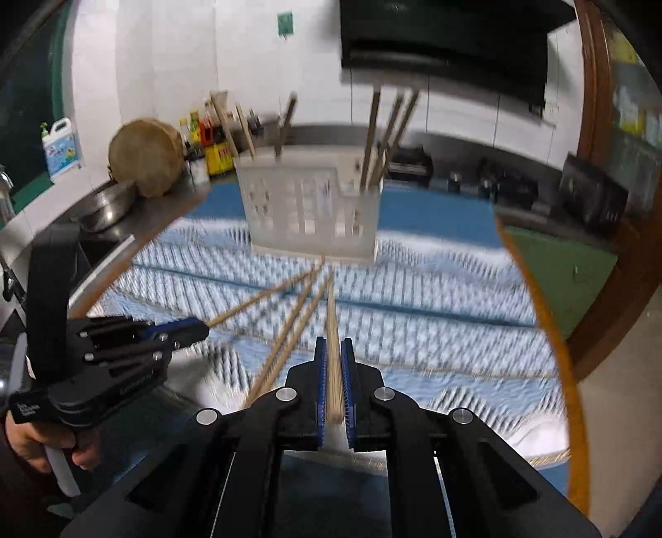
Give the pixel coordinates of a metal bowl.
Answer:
[107, 203]

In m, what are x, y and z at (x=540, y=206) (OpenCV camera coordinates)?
(0.737, -0.263, 0.637)

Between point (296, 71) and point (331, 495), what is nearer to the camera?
point (331, 495)

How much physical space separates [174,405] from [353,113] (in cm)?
115.3

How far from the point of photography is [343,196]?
28.9 cm

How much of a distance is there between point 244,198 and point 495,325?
369 mm

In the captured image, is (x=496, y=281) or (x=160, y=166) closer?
(x=496, y=281)

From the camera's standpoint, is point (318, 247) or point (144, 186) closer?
point (318, 247)

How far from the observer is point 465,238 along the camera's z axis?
0.399 meters

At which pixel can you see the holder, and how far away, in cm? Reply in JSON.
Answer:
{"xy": [315, 203], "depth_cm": 30.2}

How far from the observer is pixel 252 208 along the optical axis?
33.7 centimetres

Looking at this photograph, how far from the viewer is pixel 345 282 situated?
32.2cm

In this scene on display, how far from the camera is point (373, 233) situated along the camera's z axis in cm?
32.1

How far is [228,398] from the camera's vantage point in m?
0.210

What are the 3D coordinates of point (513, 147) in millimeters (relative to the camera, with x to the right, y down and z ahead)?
(845, -617, 821)

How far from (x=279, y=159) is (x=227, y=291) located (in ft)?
0.592

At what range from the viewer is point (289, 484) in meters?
0.152

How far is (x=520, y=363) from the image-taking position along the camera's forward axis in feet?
0.710

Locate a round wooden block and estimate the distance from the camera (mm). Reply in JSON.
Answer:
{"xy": [145, 157], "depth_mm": 619}

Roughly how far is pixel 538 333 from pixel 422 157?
2.304 ft
